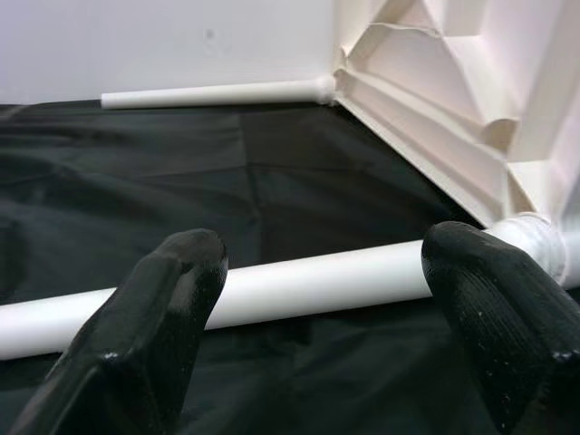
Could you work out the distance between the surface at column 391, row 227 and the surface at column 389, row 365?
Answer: 0.121 m
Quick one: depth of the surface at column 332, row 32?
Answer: 0.579 m
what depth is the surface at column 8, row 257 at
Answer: 0.221 m
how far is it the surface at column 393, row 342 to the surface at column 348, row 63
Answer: 0.474 m
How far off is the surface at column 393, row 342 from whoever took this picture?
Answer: 0.171 m
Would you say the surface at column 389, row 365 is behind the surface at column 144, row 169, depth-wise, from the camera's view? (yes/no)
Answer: No
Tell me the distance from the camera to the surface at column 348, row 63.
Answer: 0.545 m
